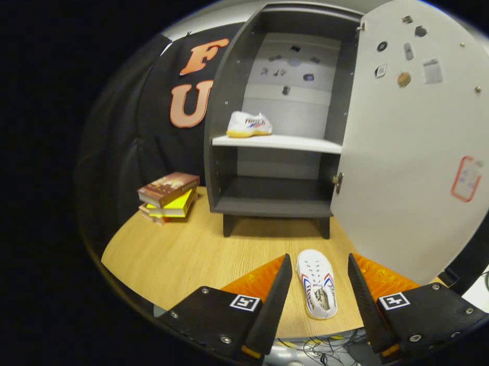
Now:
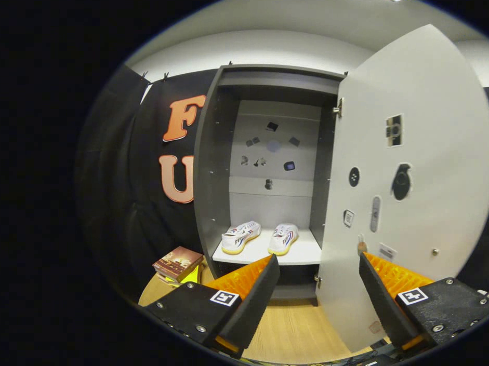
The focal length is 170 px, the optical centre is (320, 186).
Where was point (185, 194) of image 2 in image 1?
[193, 117]
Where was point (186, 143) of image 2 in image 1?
[202, 73]
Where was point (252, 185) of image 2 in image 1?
[269, 90]
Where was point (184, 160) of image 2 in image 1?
[199, 85]
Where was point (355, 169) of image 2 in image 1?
[383, 41]
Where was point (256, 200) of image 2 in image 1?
[271, 104]
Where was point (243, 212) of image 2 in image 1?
hidden
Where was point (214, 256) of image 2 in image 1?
[217, 139]
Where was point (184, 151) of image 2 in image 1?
[200, 79]
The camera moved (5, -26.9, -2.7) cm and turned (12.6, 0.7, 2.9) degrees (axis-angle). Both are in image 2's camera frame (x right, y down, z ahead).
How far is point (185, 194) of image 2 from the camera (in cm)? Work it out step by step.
Same point in image 1: (193, 117)
Lens distortion: too large to triangulate
Depth ≈ 69.0 cm
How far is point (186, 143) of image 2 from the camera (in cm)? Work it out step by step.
Same point in image 1: (202, 73)
Lens distortion: too large to triangulate
Depth ≈ 65.5 cm
